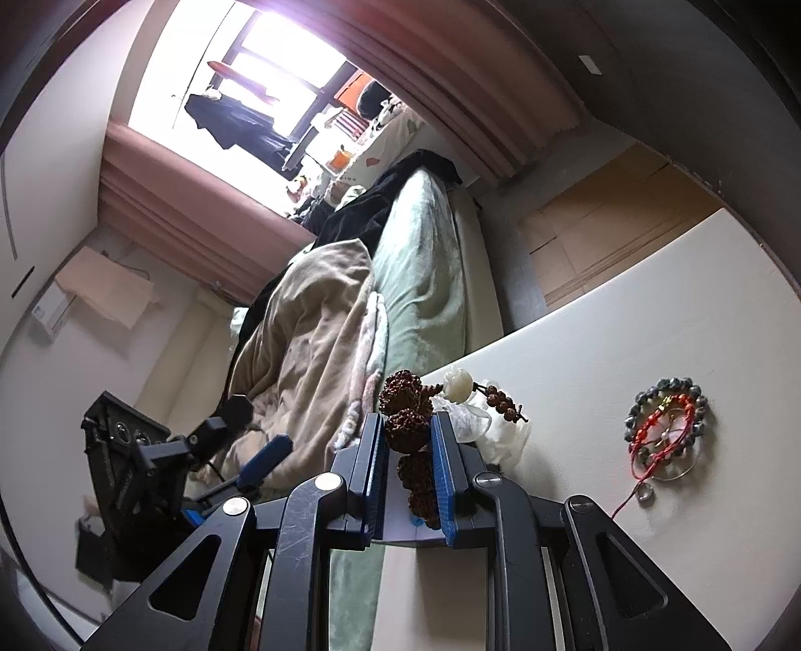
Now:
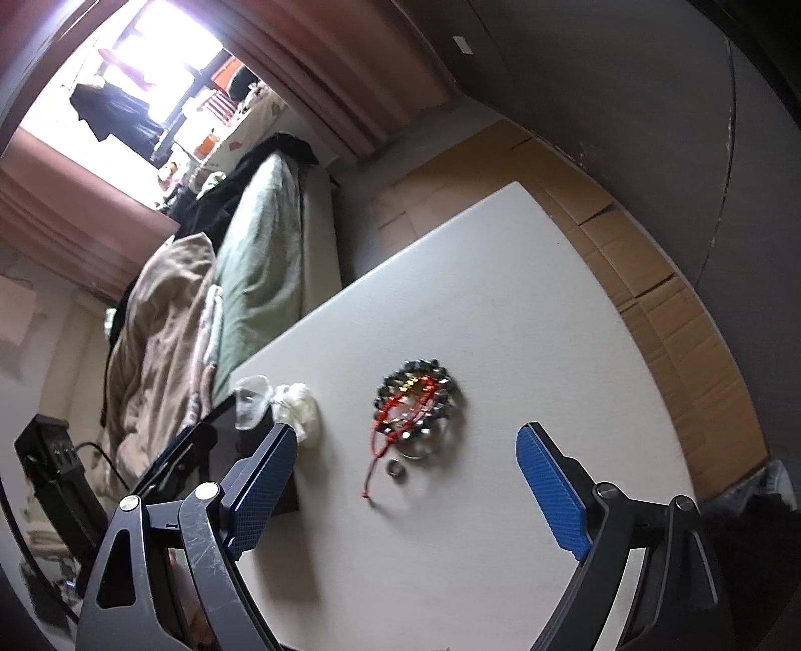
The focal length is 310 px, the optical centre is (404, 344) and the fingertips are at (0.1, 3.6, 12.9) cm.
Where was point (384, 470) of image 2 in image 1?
[634, 494]
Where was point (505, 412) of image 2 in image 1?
[753, 430]
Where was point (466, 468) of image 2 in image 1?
[718, 487]
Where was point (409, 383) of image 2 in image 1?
[666, 402]
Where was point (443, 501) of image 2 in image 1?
[694, 522]
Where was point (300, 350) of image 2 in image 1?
[515, 363]
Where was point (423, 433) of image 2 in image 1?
[683, 454]
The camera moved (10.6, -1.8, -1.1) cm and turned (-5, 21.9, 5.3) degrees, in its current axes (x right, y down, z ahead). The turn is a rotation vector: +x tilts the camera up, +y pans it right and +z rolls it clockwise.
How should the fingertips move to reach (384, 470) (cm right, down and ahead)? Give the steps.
Same point in image 1: (634, 494)
Lens distortion: too large to triangulate
Depth ≈ 21.1 cm
Right of the camera ≈ -1.5 cm
Down from the camera ≈ 9.1 cm
Offset = (right, down, depth) − fingertips = (-1.5, 9.1, 21.1) − (0.1, 3.6, 12.9) = (-1.6, 5.5, 8.2) cm
If I closed now, would that point be between the fingertips? no
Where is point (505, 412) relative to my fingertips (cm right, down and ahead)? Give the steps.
Same point in image 1: (753, 430)
Lens distortion: too large to triangulate
Depth ≈ 17.8 cm
Right of the camera ≈ 6.2 cm
Down from the camera ≈ 4.1 cm
Offset = (right, down, depth) − fingertips = (6.2, 4.1, 17.8) − (0.1, 3.6, 12.9) = (6.1, 0.5, 4.9) cm
If I closed now, would that point be between the fingertips? no
